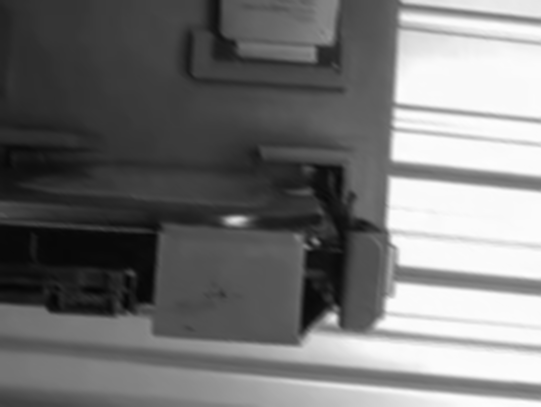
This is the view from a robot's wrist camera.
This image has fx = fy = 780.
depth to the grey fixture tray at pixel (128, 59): 28.8 cm.
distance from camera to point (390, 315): 29.9 cm.
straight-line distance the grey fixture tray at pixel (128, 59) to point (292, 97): 6.2 cm.
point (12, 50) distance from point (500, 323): 21.0 cm.
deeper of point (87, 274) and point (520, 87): Point (520, 87).
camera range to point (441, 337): 29.8 cm.
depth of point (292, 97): 28.7 cm.
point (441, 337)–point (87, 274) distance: 18.7 cm.
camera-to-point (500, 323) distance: 29.7 cm.
